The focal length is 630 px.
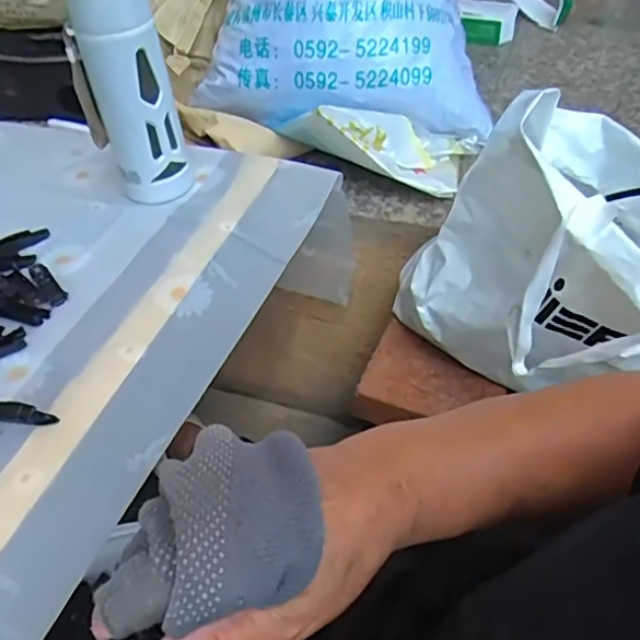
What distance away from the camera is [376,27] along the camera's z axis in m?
0.796

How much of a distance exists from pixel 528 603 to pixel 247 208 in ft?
1.517

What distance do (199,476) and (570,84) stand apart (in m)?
0.995

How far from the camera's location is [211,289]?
1.844ft

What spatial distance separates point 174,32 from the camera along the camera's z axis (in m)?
0.881

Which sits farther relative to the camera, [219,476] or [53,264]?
[53,264]

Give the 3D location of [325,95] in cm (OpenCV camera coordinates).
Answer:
(0.7, -29.7, 83.0)

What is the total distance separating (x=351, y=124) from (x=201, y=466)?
0.583 m

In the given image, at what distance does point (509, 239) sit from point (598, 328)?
0.344 ft

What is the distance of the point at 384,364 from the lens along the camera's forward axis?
2.227ft

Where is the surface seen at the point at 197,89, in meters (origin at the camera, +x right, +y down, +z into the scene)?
(-0.178, -0.335, 0.913)

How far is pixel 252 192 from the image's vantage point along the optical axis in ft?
2.107

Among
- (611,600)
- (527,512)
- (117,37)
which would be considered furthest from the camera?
(117,37)

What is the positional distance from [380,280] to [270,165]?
0.238m

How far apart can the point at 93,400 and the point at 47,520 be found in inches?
3.55

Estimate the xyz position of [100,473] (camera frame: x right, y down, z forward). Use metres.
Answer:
(-0.154, 0.107, 0.450)

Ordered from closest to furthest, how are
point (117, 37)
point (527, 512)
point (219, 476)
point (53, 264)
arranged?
point (219, 476) < point (527, 512) < point (117, 37) < point (53, 264)

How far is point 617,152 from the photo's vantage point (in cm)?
56.6

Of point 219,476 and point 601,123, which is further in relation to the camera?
point 601,123

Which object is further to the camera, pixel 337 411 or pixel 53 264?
pixel 337 411

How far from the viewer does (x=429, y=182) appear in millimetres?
769

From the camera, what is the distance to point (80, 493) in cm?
43.8

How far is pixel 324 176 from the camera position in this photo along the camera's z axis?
26.49 inches
